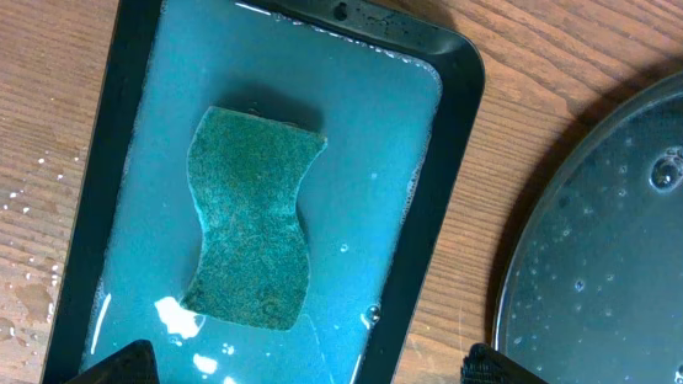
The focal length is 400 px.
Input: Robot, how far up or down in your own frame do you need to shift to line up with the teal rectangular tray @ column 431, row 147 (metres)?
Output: up by 0.005 m
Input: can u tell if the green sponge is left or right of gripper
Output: left
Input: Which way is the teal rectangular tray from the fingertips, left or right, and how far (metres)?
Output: right by 0.076 m
